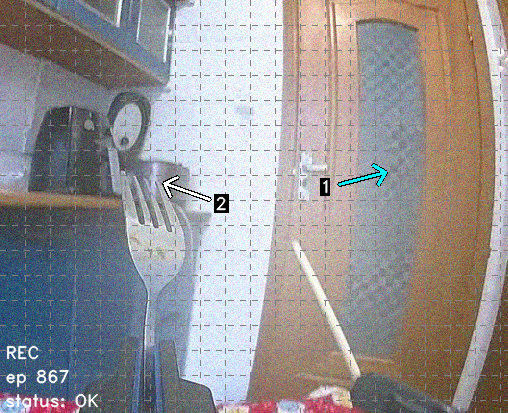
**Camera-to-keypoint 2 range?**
1.33 meters.

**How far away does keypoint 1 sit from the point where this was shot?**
1.38 meters.

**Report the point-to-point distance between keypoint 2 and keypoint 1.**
0.81 meters.

